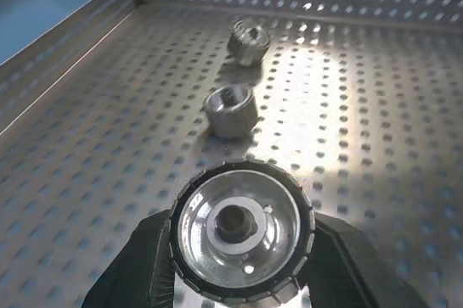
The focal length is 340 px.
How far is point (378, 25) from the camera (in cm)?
34.9
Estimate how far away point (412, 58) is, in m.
0.307
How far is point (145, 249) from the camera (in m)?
0.085
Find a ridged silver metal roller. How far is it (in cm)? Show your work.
Pixel: (239, 235)
Opposite edges: (219, 302), (262, 161)
Size in the image = √((262 − 219)² + (302 − 161)²) = 147 px
Real size ≈ 4.0 cm
Depth = focal length × real size ÷ size in the image = 340 × 4.0 ÷ 147 = 9.3 cm
